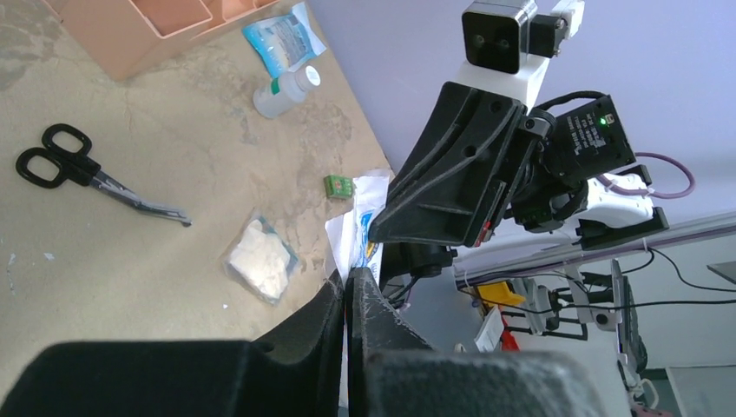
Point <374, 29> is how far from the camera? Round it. Approximately 78 cm.
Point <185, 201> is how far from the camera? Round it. Approximately 41 cm.
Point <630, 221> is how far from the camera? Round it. Approximately 48 cm.
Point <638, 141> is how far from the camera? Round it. Approximately 69 cm.
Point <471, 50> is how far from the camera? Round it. Approximately 25 cm.
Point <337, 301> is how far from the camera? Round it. Approximately 11 cm.
